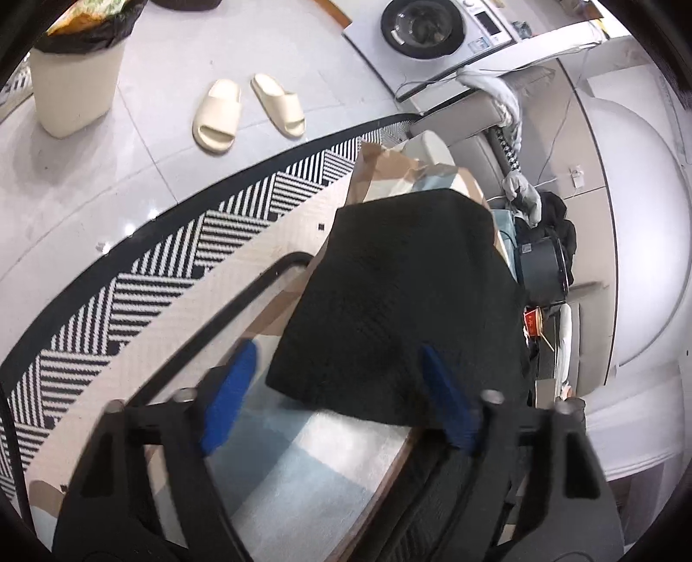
<question>pixel [172, 256] further than 30 cm from cam
Format: JSON</question>
<answer>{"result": true}</answer>
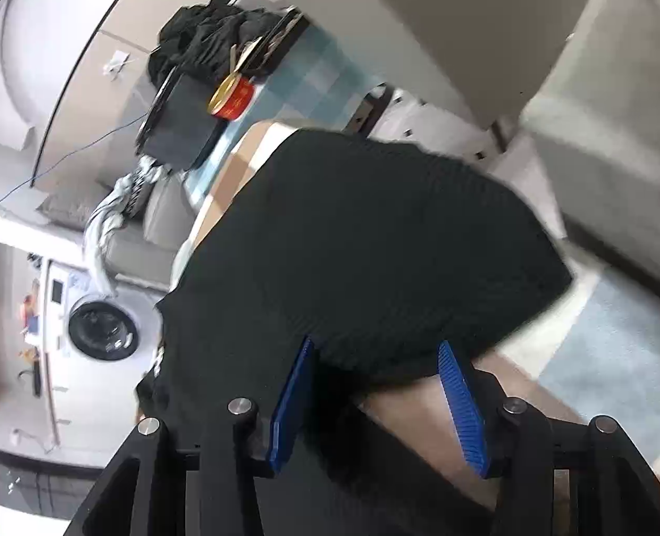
<question>pixel [372, 68] further than 30 cm from cam
Format: JSON</question>
<answer>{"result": true}</answer>
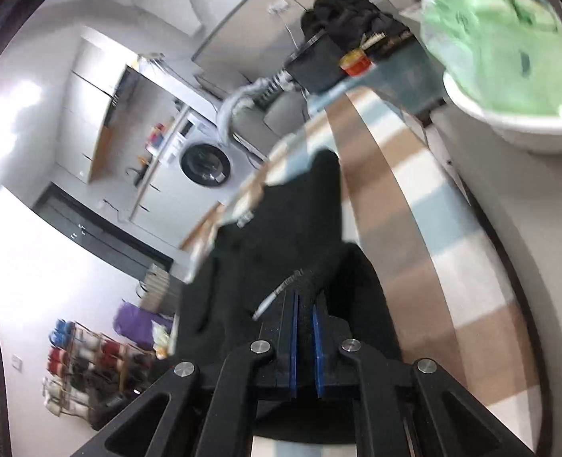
<question>pixel [189, 106] further than 400 cm from cam
Format: JSON</question>
<answer>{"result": false}</answer>
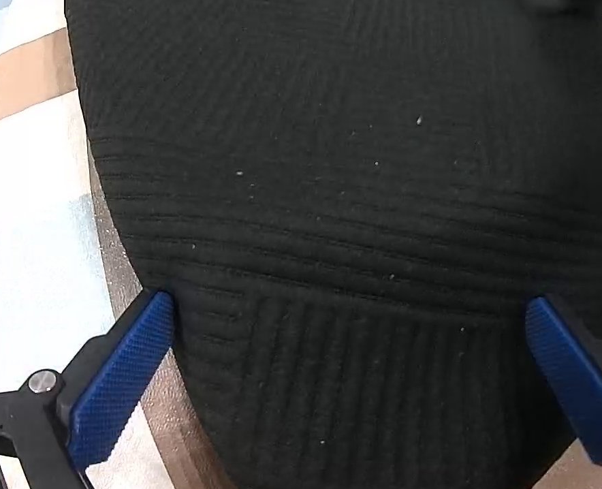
<question>pixel [369, 54] further than 10 cm from cam
Format: JSON</question>
<answer>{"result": true}</answer>
